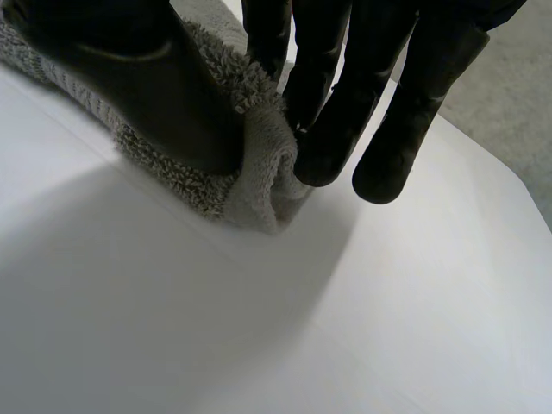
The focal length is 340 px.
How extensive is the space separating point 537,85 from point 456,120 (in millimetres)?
112

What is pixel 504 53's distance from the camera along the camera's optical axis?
493 millimetres

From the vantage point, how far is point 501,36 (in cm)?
48.6

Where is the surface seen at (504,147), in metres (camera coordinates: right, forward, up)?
(0.375, 0.547, 0.091)

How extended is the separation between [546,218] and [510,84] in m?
0.239

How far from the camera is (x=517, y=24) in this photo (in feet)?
1.554

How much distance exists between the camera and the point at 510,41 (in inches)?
19.09

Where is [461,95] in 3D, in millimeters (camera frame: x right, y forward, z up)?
(301, 538, 174)

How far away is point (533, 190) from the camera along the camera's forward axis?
55.7cm

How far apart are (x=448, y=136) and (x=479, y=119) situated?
100 millimetres

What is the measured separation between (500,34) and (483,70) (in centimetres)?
5.0

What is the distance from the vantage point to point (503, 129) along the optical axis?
0.536 meters

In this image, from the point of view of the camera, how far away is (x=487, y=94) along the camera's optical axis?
1.718 ft

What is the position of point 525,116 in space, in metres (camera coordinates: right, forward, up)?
(0.388, 0.517, 0.136)

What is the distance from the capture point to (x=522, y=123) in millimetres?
523

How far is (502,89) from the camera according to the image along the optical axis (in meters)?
0.514
